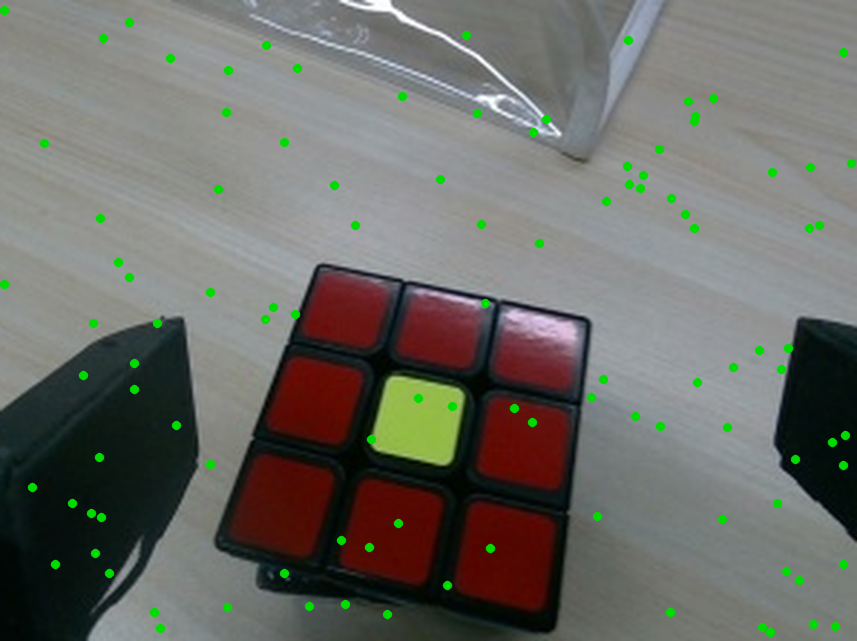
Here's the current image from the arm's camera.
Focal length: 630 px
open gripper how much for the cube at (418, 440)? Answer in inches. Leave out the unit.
2

